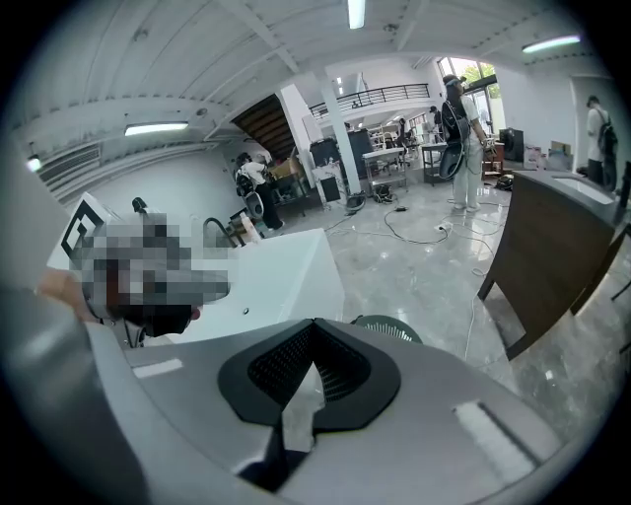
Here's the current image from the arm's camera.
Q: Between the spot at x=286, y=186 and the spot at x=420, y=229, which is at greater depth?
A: the spot at x=286, y=186
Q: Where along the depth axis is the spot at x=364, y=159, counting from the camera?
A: ~245 cm
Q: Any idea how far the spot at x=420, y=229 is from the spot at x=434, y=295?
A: ~82 cm
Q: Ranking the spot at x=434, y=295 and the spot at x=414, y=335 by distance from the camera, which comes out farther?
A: the spot at x=434, y=295
